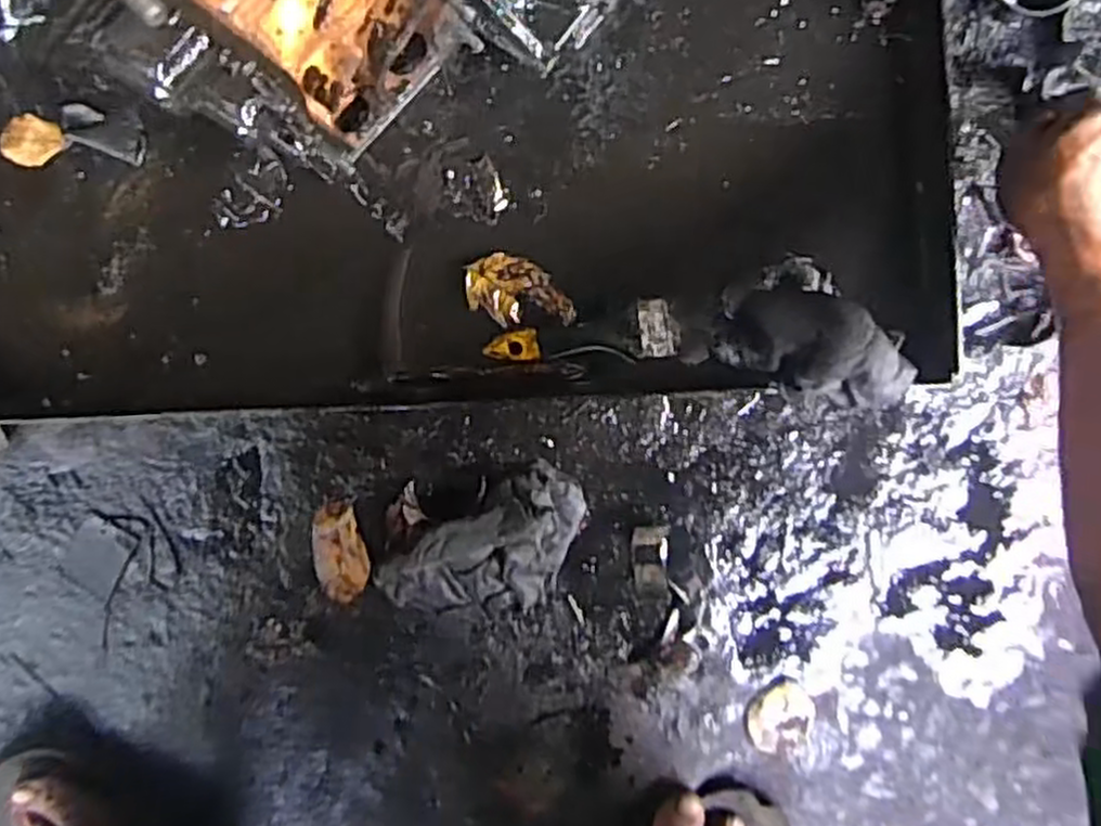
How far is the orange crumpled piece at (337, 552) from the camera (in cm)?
66.6
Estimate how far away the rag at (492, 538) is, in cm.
64.6
